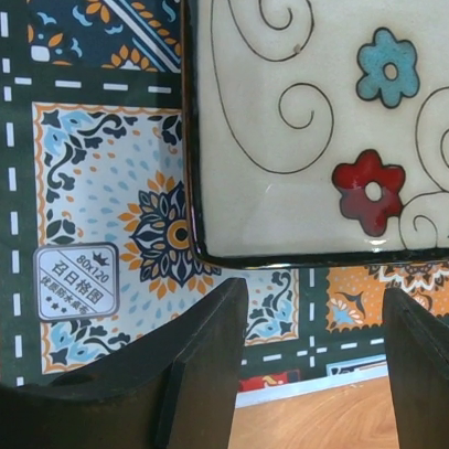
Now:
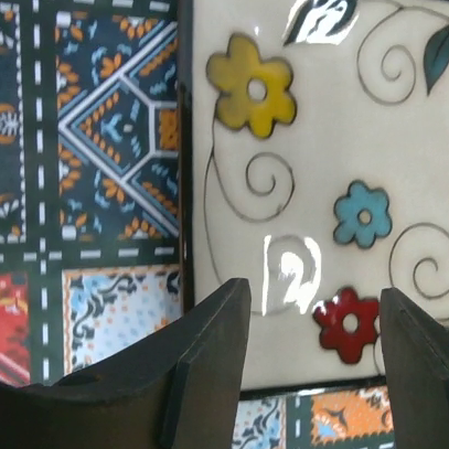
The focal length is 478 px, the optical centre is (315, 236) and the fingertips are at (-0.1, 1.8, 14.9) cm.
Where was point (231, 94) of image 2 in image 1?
out of view
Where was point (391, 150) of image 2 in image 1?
out of view
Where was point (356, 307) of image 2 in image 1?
[380, 175]
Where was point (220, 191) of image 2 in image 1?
[230, 16]
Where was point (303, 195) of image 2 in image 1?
[324, 37]
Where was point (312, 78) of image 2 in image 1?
out of view
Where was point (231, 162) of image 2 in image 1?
out of view
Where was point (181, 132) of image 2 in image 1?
out of view
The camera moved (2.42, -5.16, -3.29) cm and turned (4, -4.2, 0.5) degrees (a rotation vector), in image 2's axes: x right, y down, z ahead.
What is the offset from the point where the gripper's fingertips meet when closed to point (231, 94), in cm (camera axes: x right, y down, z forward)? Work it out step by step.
Same point in image 1: out of view, so can't triangulate
Depth by eye ≈ 22.8 cm
Right of the camera = (x − centre x) × depth ÷ focal length = (231 − 315) × 22.8 ÷ 478 = -4.0 cm
Down from the camera = (y − centre y) × depth ÷ focal length = (94 − 236) × 22.8 ÷ 478 = -6.8 cm
From the fingertips = (right, down, depth) − fingertips = (-4.0, -6.8, 22.8) − (-0.1, 1.8, 14.9) = (-3.9, -8.6, 7.9) cm
Would closing now pinch that exact spot? no
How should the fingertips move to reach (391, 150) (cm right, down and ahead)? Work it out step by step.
Same point in image 1: out of view, so can't triangulate
Depth by eye ≈ 26.2 cm
Right of the camera = (x − centre x) × depth ÷ focal length = (391 − 315) × 26.2 ÷ 478 = 4.2 cm
Down from the camera = (y − centre y) × depth ÷ focal length = (150 − 236) × 26.2 ÷ 478 = -4.7 cm
From the fingertips = (right, down, depth) − fingertips = (4.2, -4.7, 26.2) − (-0.1, 1.8, 14.9) = (4.3, -6.5, 11.3) cm
Would closing now pinch that exact spot? no
